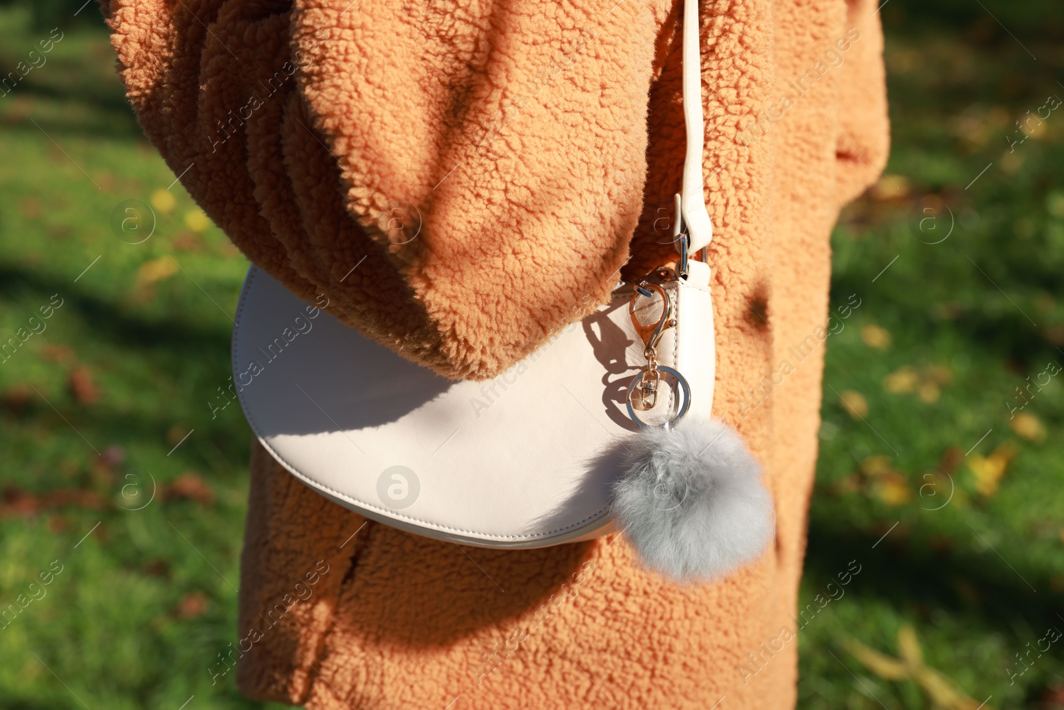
**Question:** I want to know how far the gold lobster clasp is from the camera. In cm, please. Return JSON.
**Answer:** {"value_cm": 56.0}

**Question:** I want to know how far pixel column 414, row 444 is from the camera. In cm, please. Return JSON.
**Answer:** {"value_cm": 61.5}

**Question:** I want to know how far pixel column 743, row 539 is from the camera. In cm, please. Return JSON.
**Answer:** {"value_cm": 55.3}

